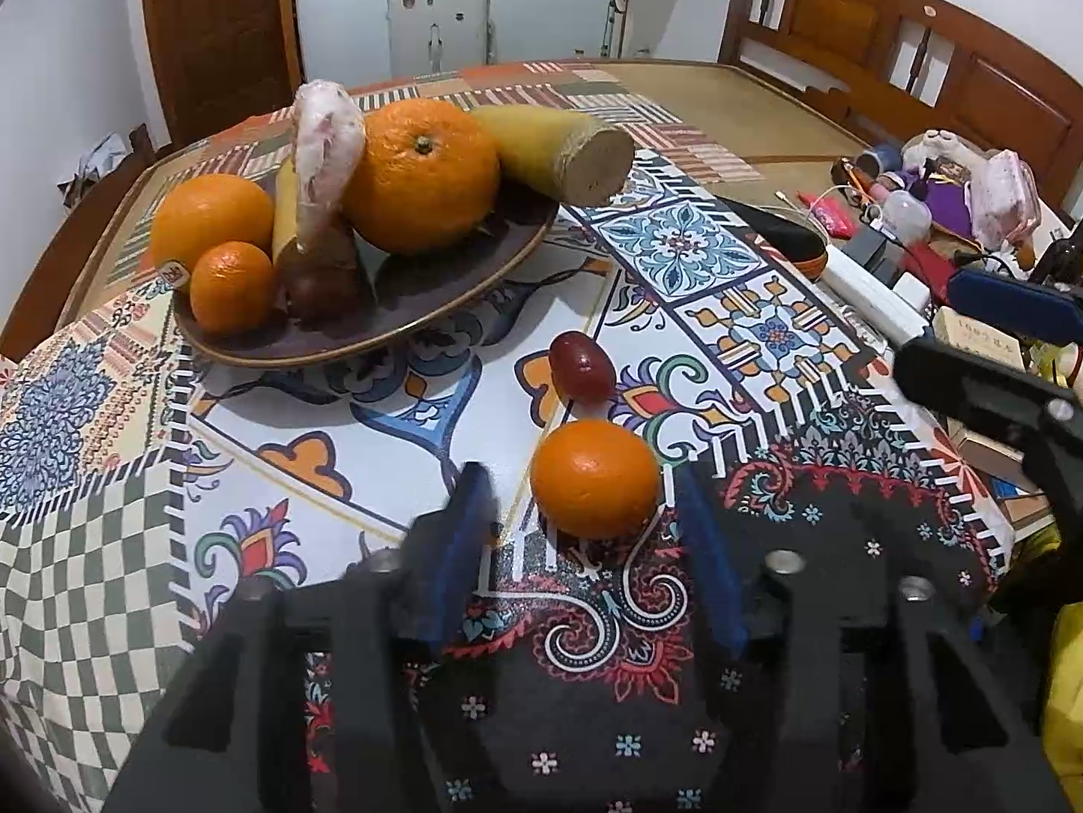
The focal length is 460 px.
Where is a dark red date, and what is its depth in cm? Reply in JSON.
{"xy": [584, 371], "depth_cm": 14.6}
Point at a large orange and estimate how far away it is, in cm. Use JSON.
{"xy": [426, 178], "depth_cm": 14.9}
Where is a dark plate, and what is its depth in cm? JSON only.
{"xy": [417, 290], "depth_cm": 16.7}
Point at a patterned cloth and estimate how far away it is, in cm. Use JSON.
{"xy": [292, 473], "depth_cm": 12.4}
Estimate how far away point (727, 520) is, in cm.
8.9
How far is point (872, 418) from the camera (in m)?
0.155
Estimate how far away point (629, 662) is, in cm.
9.7
